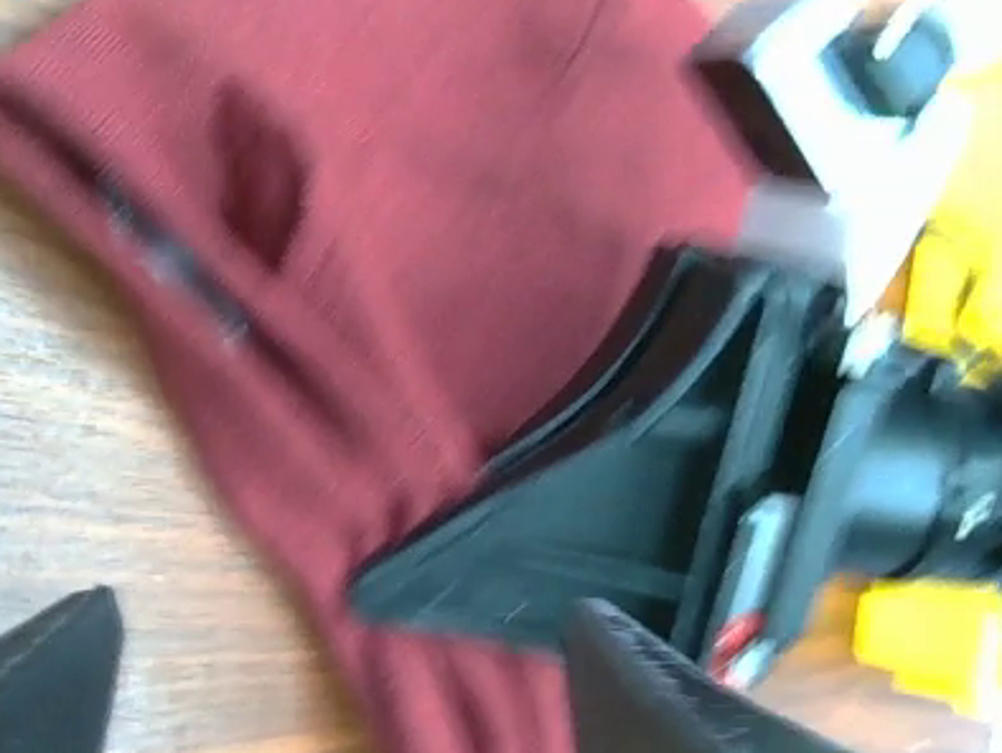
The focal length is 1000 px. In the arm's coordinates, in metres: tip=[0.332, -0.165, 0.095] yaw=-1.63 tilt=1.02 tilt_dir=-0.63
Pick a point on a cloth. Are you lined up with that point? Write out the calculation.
Cloth: at (372, 158)
Spot straight below the gripper: (87, 560)
Offset right in the picture ≈ 0.077 m
Offset up in the picture ≈ 0.097 m
Picture right, in the arm's axes = (cos(yaw), sin(yaw)) = (cos(-1.63), sin(-1.63)) = (-0.059, -0.998)
Picture up, in the arm's axes = (-sin(yaw), cos(yaw)) = (0.998, -0.059)
Move = offset right * picture right + offset up * picture up = 0.077 * (-0.059, -0.998) + 0.097 * (0.998, -0.059) = (0.092, -0.083) m
New position = tip + move = (0.332, -0.165) + (0.092, -0.083) = (0.424, -0.248) m
Length of the move = sqrt(0.092^2 + (-0.083)^2) = 0.124 m
Lined up (within 0.02 m)? 0.124 >= 0.02, so no
